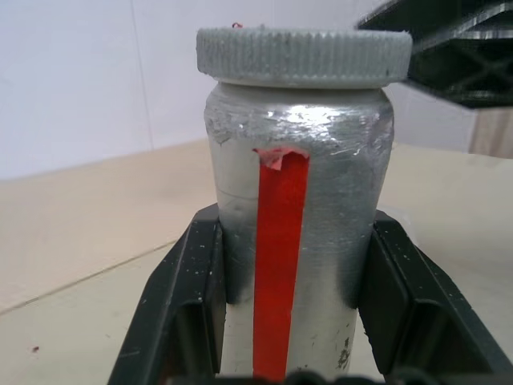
camera range to the ribbed grey lid = 5.5 cm
the ribbed grey lid overall length = 4.2 cm
